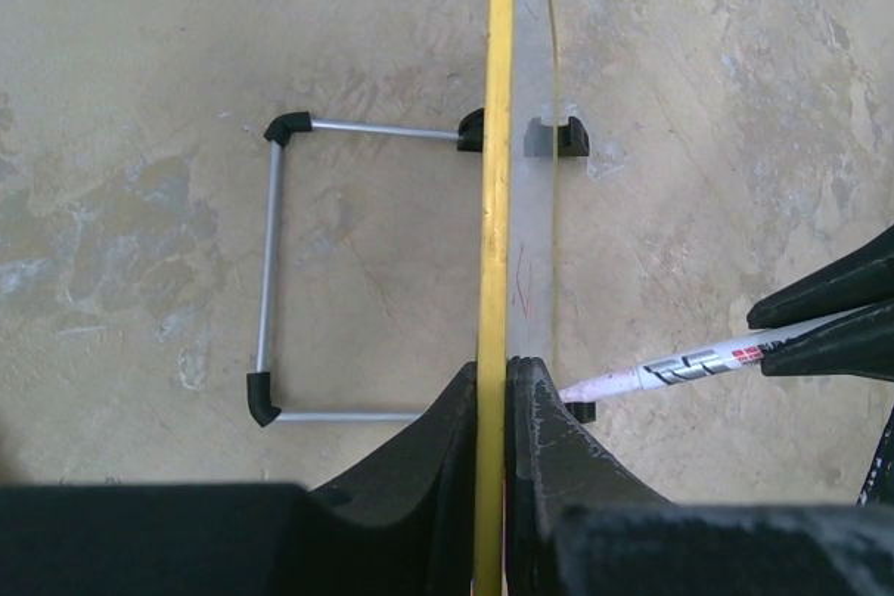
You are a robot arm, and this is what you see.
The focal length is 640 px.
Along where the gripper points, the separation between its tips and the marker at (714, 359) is 3.3 centimeters.
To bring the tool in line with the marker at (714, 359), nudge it right.
